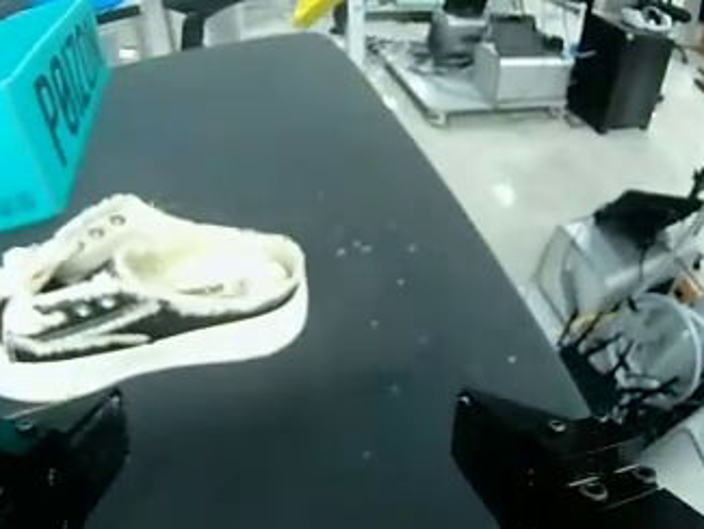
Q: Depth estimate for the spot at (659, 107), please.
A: 223.3 cm
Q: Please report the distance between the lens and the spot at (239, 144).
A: 48.2 cm
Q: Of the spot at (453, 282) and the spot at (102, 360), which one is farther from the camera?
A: The spot at (453, 282)
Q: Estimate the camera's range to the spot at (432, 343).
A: 31.3 cm
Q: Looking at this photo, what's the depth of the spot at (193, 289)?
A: 30.9 cm
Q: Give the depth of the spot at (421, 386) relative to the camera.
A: 29.0 cm
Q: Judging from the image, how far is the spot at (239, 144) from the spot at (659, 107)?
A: 280.7 cm
